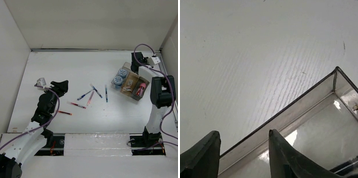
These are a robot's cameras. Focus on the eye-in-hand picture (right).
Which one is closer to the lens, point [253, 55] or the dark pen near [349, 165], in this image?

The closer one is the dark pen near [349, 165].

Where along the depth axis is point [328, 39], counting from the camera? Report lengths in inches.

Looks like 9.4 in.

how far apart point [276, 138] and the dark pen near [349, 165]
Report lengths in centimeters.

They're about 11.6 cm apart.

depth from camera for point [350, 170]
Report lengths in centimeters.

20.4 cm or so.

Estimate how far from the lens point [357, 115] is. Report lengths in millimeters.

210 mm.

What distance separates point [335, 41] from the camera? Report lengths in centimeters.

It's roughly 23.7 cm from the lens.

